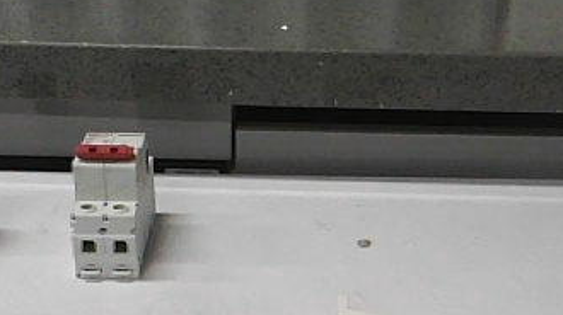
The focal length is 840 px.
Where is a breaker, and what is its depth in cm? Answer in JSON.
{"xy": [113, 164], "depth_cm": 45.3}
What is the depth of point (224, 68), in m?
0.534
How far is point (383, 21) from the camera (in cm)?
58.7
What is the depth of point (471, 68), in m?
0.528
